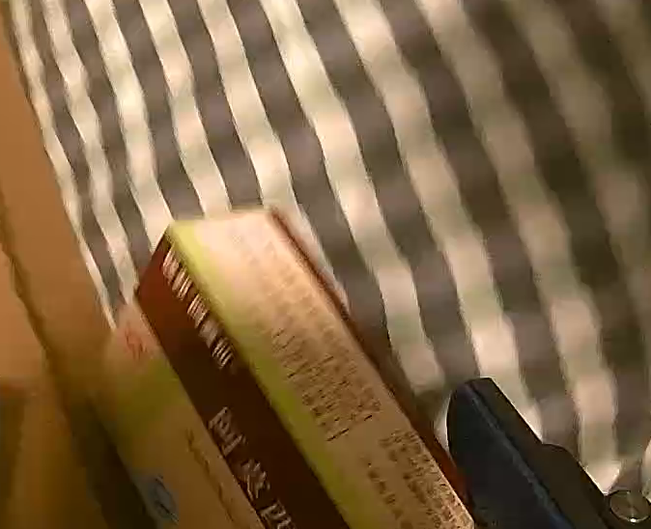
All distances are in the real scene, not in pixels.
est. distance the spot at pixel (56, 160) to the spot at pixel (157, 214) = 4.2 cm
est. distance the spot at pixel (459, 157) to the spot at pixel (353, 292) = 3.6 cm
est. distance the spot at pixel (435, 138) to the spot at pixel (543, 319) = 4.2 cm
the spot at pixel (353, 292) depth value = 12.7 cm
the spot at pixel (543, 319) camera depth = 11.1 cm
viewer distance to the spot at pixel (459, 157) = 11.4 cm
